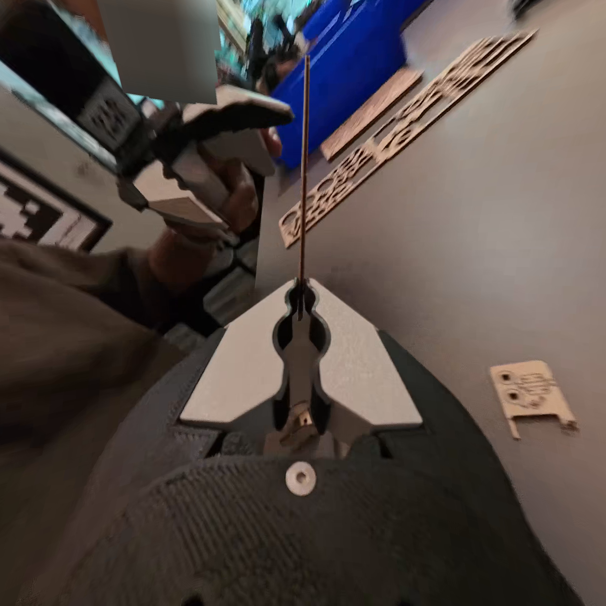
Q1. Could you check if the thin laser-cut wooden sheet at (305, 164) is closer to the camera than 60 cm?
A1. yes

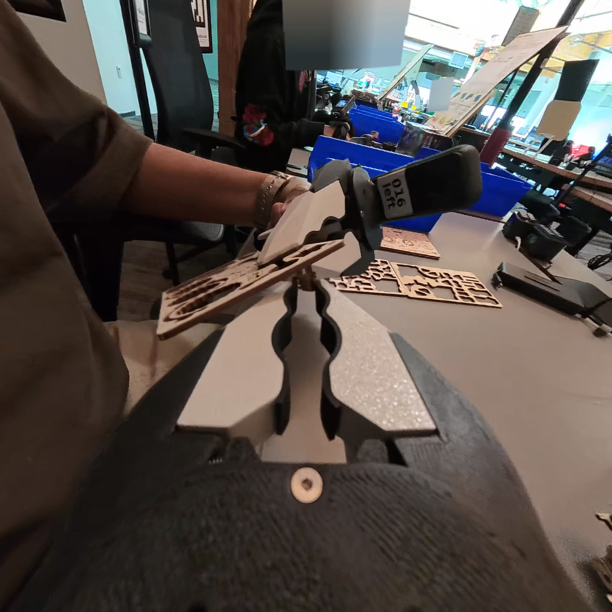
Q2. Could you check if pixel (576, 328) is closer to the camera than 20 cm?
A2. no

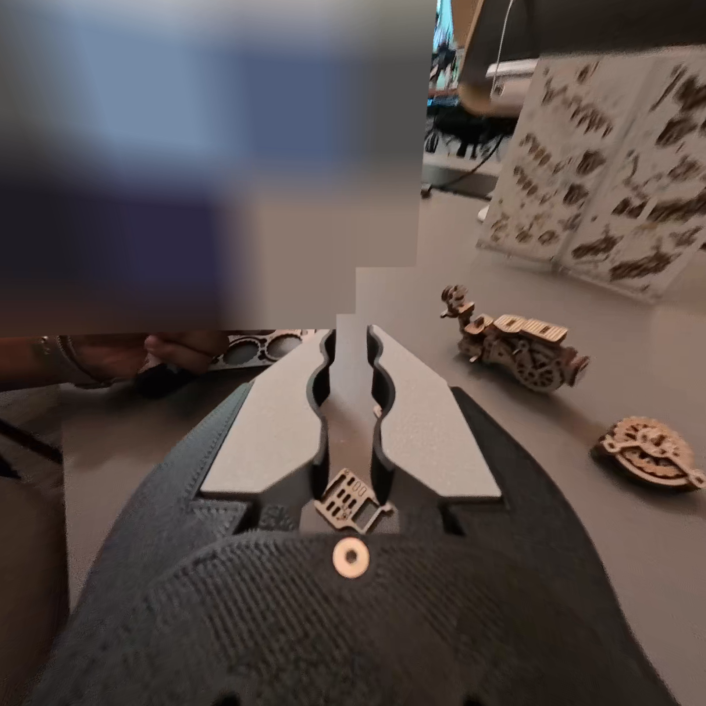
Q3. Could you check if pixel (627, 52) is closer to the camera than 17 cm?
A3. no

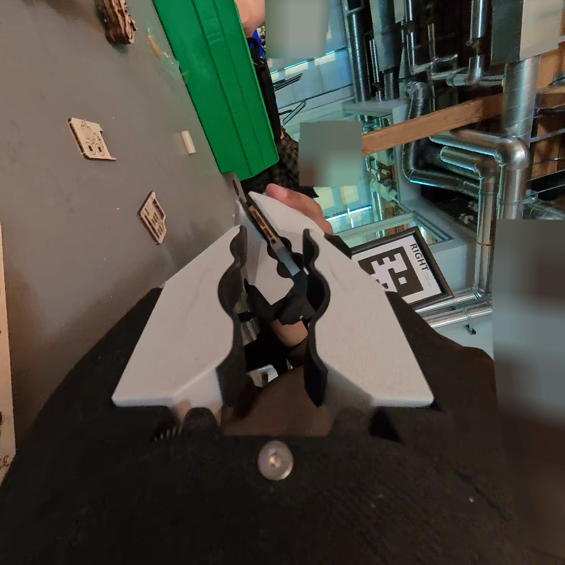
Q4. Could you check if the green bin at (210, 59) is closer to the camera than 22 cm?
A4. no

